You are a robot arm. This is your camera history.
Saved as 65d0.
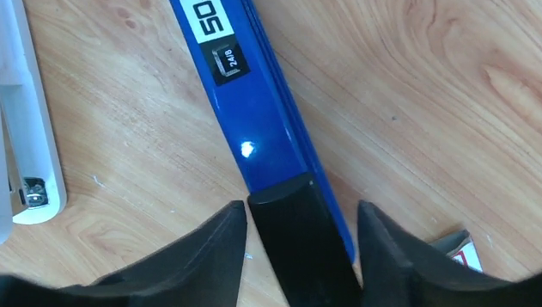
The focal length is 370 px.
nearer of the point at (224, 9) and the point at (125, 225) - The point at (224, 9)
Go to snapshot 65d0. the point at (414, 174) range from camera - 17.8 cm
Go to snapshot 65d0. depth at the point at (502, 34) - 16.4 cm
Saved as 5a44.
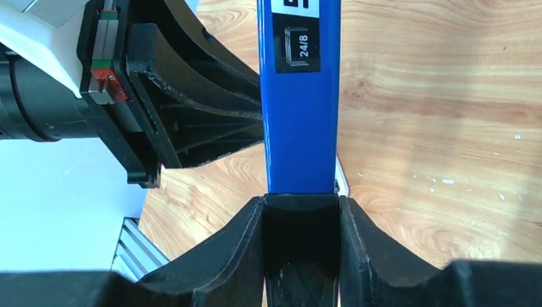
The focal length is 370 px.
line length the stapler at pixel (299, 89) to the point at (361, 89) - 24.2 cm
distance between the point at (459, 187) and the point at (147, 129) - 20.7 cm
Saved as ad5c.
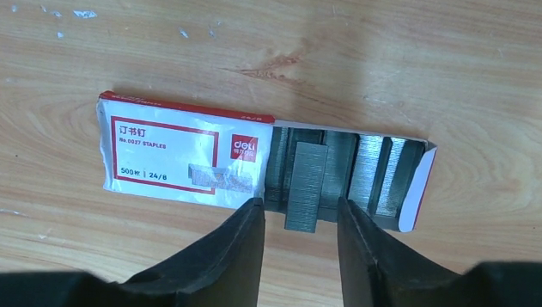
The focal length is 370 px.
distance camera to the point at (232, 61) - 14.6 cm
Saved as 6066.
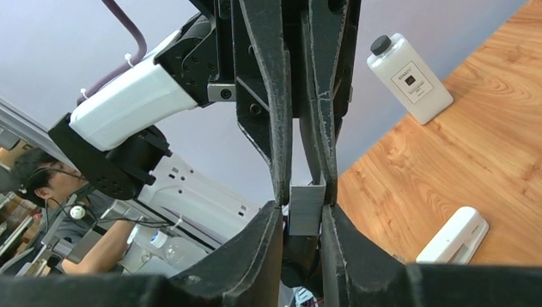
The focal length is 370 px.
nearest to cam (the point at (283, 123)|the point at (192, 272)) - The point at (192, 272)
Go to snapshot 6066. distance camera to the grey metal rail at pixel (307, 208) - 13.6 cm
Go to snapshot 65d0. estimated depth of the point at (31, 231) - 18.9 cm
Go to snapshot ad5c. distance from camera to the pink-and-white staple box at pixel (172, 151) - 14.8 cm
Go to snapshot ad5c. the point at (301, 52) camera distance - 14.1 cm
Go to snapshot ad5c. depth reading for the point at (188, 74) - 14.9 cm
